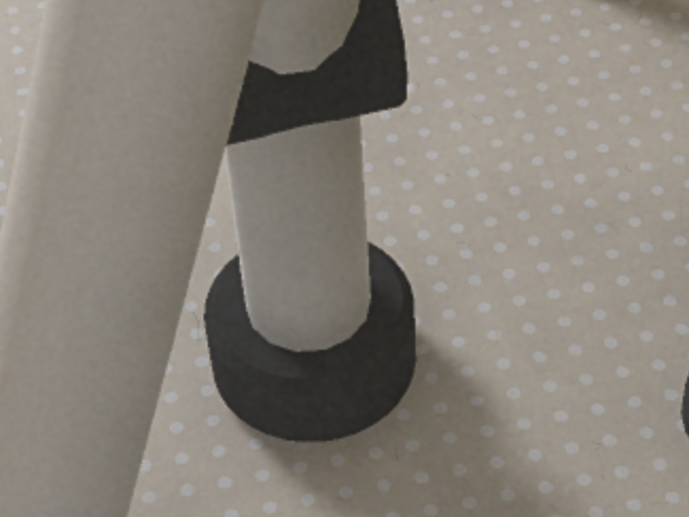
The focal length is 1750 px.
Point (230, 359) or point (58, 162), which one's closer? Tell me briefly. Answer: Point (58, 162) is nearer the lens.
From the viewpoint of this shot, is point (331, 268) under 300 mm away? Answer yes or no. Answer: no
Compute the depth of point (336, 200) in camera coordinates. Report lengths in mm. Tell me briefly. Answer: About 533 mm from the camera.
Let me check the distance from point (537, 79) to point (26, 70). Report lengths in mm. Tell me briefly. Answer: ~212 mm
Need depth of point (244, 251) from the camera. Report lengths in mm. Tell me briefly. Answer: That's 559 mm.
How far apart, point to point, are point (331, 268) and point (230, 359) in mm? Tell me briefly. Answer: approx 55 mm
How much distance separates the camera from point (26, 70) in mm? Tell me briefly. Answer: Close to 728 mm.
